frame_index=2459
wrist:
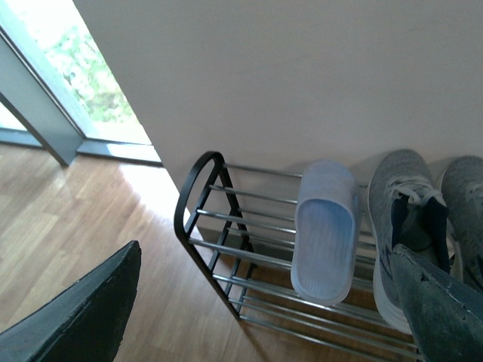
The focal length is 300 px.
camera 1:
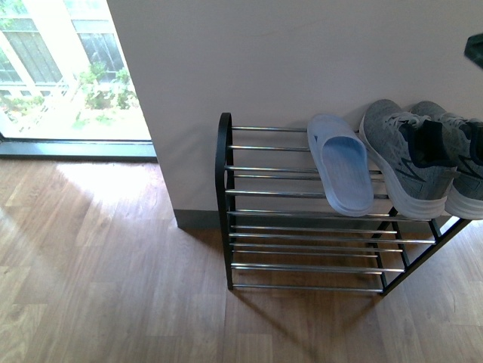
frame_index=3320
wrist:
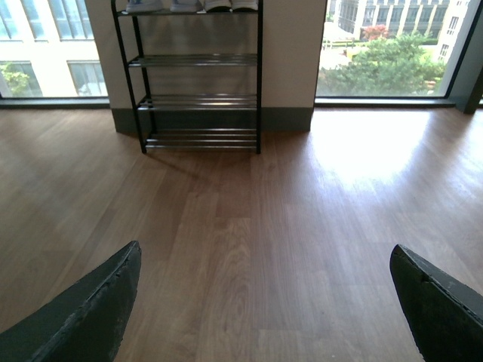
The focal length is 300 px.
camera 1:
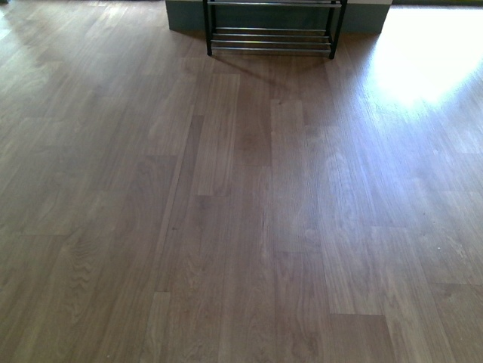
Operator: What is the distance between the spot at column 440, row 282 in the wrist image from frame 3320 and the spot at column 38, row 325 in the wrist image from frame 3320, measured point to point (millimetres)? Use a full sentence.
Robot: The actual distance between the spot at column 440, row 282 in the wrist image from frame 3320 and the spot at column 38, row 325 in the wrist image from frame 3320 is close to 96 mm.
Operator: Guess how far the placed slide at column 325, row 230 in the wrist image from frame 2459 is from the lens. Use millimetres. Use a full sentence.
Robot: By my estimate, the placed slide at column 325, row 230 in the wrist image from frame 2459 is 450 mm from the camera.
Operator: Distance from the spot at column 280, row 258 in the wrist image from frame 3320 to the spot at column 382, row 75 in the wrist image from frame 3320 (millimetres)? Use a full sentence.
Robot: The straight-line distance between the spot at column 382, row 75 in the wrist image from frame 3320 and the spot at column 280, row 258 in the wrist image from frame 3320 is 1300 mm.
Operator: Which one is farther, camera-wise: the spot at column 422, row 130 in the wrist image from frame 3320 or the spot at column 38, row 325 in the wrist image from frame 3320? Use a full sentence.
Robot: Seen from the camera, of the spot at column 422, row 130 in the wrist image from frame 3320 and the spot at column 38, row 325 in the wrist image from frame 3320 the further one is the spot at column 422, row 130 in the wrist image from frame 3320.
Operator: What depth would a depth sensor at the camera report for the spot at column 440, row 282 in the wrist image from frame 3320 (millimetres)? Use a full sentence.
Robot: Looking through the camera, the spot at column 440, row 282 in the wrist image from frame 3320 is about 78 mm away.
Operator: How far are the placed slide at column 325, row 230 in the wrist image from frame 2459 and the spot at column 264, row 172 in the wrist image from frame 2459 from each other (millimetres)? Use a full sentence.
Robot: distance from the placed slide at column 325, row 230 in the wrist image from frame 2459 to the spot at column 264, row 172 in the wrist image from frame 2459 is roughly 179 mm
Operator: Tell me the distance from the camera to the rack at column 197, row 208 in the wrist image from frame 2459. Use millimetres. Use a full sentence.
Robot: The range from the camera to the rack at column 197, row 208 in the wrist image from frame 2459 is 536 mm.
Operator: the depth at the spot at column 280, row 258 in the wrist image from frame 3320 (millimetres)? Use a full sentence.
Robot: The spot at column 280, row 258 in the wrist image from frame 3320 is at a depth of 792 mm.
